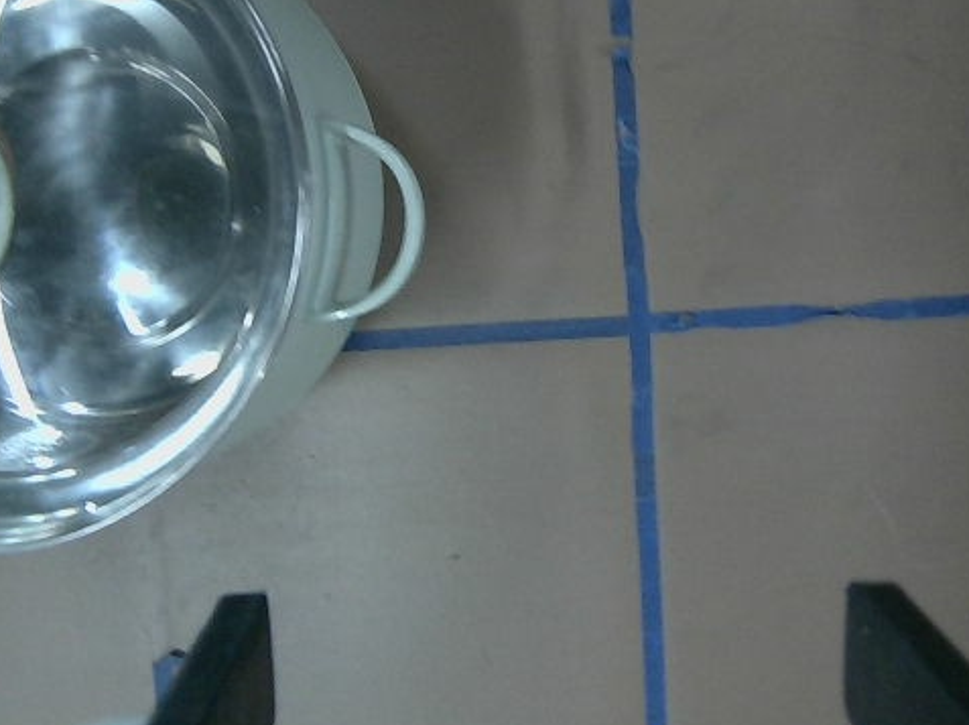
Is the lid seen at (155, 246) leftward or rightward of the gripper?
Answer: Left.
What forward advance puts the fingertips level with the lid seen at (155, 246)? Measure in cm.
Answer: ~25.7 cm.
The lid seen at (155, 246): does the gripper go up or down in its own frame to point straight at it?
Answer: Up.
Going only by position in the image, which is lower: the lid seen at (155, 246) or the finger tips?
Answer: The finger tips.
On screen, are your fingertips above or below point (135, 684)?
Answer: Above.
